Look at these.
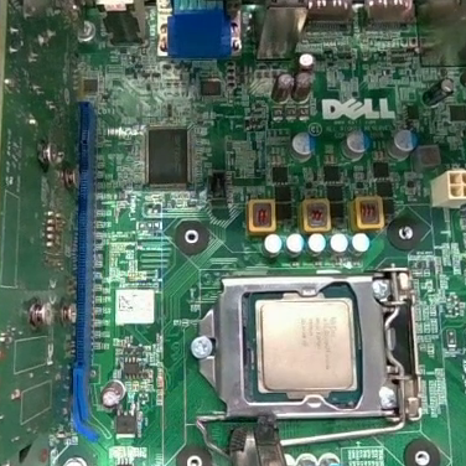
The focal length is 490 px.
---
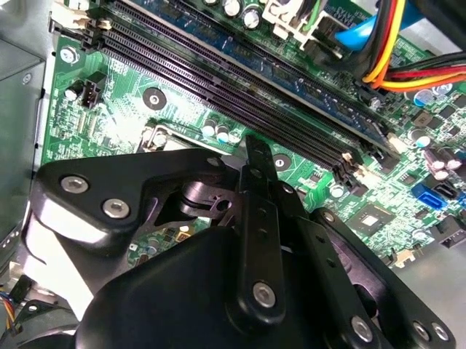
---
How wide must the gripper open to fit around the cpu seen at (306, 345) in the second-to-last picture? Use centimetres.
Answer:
3.2cm.
